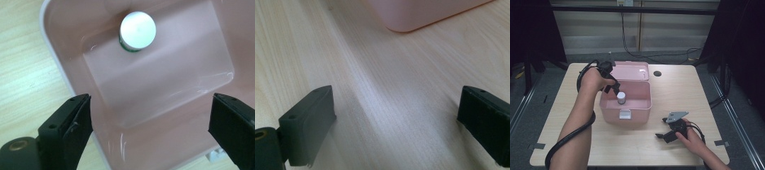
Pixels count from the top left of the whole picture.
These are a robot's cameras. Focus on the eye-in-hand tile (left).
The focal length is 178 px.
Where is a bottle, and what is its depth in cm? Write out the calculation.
Pixel: (137, 32)
Opposite edges: (119, 32), (156, 32)
Size in the image = 156 - 119 = 37 px
Real size: about 4.1 cm
Distance from the camera = focal length * real size / size in the image = 178 * 4.1 / 37 = 19.7 cm
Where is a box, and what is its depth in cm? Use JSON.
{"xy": [164, 85], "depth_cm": 26.3}
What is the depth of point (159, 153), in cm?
16.7
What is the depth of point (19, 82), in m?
0.236
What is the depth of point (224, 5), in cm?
24.7
